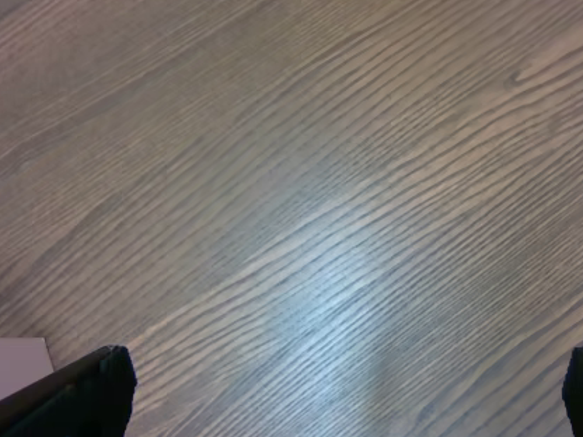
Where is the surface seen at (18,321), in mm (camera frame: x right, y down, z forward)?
(-224, 85, 405)

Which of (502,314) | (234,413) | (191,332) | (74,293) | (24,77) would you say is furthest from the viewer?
(24,77)

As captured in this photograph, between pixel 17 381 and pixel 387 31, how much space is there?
40.4 cm

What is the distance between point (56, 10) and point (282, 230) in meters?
0.343

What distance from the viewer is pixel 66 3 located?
1.599 ft

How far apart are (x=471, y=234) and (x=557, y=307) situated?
80mm

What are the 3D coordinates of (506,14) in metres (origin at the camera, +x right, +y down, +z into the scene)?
(0.190, -0.180, 0.377)

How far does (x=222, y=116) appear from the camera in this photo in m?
0.413

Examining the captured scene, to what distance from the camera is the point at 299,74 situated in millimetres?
407

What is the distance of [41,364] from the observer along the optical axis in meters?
0.379

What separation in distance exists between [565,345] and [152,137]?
377 mm

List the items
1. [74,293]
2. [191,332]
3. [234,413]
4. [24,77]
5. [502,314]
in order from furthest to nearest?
[24,77]
[74,293]
[191,332]
[234,413]
[502,314]

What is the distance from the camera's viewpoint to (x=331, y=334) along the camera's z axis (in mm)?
344

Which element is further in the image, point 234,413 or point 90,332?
point 90,332

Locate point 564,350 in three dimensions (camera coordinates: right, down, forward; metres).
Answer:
(0.193, 0.094, 0.303)

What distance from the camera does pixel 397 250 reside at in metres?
0.348

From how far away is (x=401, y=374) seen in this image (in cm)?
32.5

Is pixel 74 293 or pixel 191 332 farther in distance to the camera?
pixel 74 293

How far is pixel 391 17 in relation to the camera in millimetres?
401

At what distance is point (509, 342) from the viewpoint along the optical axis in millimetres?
313

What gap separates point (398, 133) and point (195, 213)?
183 millimetres

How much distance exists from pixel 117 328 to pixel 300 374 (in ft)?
0.507

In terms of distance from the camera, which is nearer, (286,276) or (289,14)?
(286,276)
